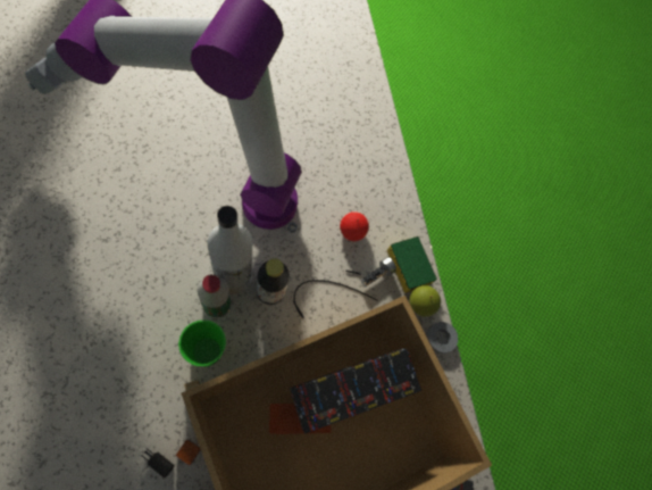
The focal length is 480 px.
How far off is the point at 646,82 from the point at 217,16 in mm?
2334

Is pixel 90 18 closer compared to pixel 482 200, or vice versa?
pixel 90 18

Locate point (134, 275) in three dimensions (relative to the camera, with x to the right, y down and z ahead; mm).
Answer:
(-380, 61, 942)

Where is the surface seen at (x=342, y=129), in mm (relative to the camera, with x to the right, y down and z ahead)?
(39, -275, 1141)

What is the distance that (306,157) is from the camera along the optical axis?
109.9cm

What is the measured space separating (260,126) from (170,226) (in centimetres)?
36.0

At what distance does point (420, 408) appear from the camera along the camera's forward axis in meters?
0.928

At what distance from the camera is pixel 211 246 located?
77.7cm

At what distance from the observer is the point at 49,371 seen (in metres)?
0.857

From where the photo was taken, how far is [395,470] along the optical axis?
883 mm

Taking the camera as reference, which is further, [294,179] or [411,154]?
[411,154]

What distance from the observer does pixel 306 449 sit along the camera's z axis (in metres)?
0.872

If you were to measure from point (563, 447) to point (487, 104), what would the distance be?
53.36 inches

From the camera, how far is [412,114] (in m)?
1.971

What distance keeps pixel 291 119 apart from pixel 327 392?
2.130 ft

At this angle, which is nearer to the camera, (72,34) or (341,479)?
(72,34)

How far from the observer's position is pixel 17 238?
3.065 ft

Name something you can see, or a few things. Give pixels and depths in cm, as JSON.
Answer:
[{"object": "charger", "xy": [159, 463], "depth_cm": 80.6}, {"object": "cup", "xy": [202, 342], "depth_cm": 91.2}, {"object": "bottle", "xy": [231, 250], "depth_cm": 76.4}, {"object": "bolt", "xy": [382, 271], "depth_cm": 99.8}]
